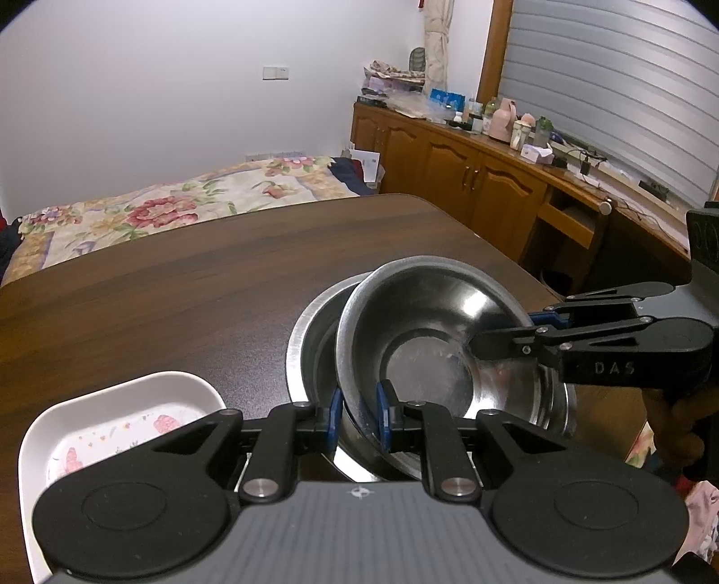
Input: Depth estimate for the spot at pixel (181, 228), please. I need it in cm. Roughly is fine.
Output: 37
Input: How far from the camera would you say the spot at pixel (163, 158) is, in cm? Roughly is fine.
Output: 162
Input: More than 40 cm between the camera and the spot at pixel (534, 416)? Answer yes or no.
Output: no
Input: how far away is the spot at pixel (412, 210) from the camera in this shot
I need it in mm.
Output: 482
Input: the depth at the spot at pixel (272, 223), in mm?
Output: 398
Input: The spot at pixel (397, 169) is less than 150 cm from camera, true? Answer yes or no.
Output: no
